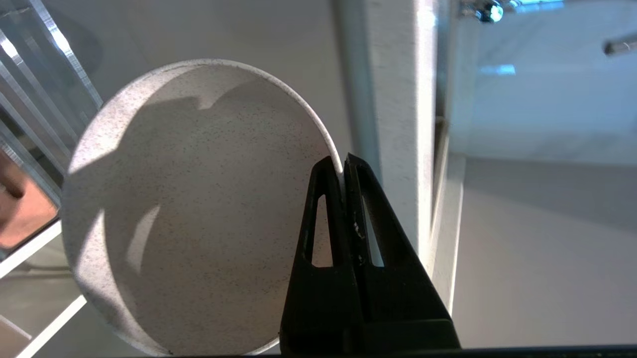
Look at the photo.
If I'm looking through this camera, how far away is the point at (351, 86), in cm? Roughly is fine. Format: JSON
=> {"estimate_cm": 29}
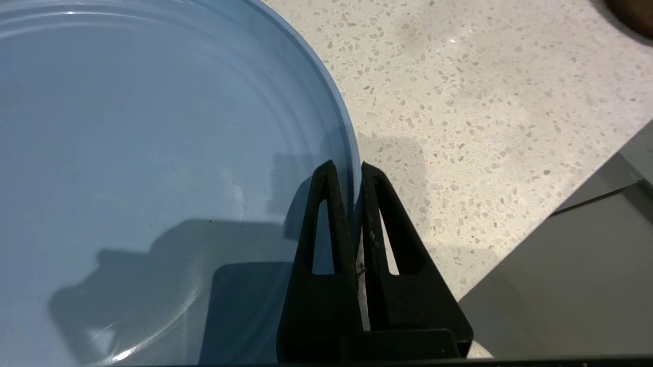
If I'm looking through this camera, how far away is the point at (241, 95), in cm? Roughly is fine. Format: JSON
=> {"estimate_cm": 16}
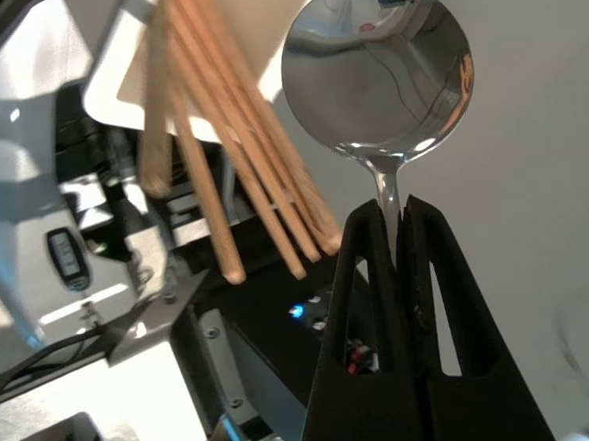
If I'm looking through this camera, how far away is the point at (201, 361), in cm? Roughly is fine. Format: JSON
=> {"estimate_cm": 49}
